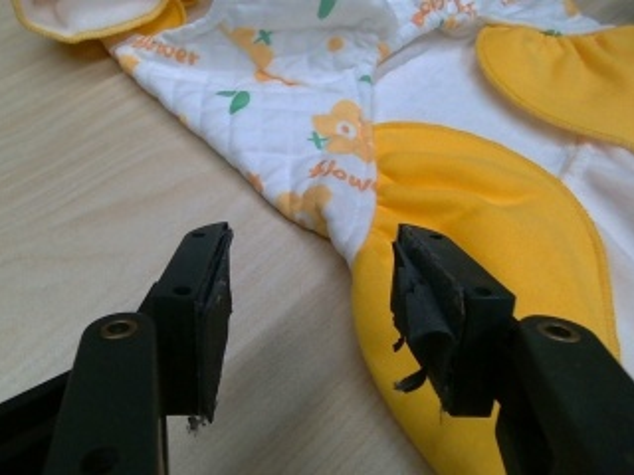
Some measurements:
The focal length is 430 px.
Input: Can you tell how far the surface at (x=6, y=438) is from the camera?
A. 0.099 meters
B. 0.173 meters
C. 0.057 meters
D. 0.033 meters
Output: C.
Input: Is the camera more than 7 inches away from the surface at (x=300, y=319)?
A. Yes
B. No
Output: B.
